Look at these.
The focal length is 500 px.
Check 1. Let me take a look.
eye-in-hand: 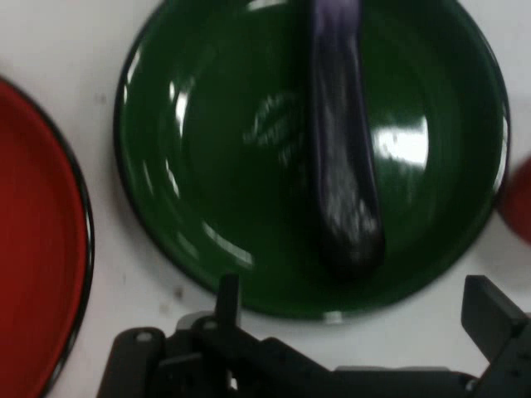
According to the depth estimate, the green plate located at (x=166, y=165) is two hundred ninety-six millimetres from the camera.
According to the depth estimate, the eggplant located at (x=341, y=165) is two hundred seventy-three millimetres from the camera.
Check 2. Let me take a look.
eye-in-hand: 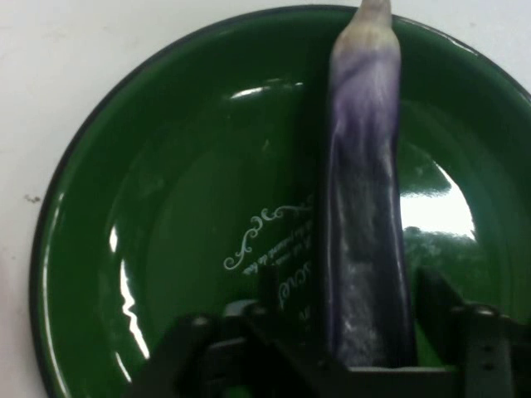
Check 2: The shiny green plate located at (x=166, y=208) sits two hundred twenty-six millimetres from the camera.
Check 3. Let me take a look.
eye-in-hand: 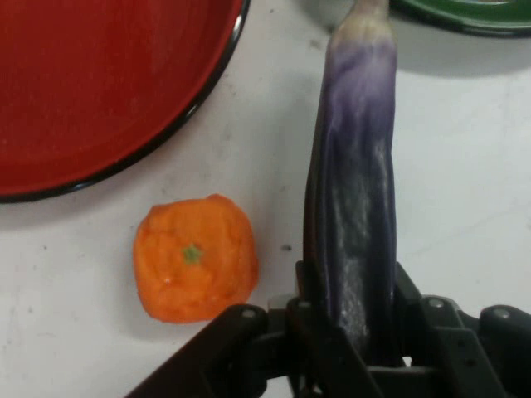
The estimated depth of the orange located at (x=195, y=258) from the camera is two hundred nineteen millimetres.
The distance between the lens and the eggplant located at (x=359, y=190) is one hundred sixty-two millimetres.
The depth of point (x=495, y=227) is two hundred fifty-five millimetres.
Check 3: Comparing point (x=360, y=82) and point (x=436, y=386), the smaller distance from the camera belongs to point (x=436, y=386).
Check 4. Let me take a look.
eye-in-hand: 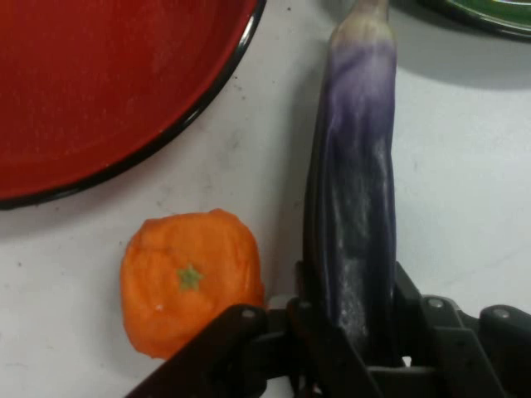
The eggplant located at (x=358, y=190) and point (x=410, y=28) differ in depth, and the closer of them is the eggplant located at (x=358, y=190).
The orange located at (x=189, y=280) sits one hundred eighty-four millimetres from the camera.
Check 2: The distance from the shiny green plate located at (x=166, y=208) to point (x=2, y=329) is eighty-seven millimetres.
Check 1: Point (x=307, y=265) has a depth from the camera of two hundred ninety-three millimetres.
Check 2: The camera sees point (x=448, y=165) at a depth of two hundred thirty-three millimetres.
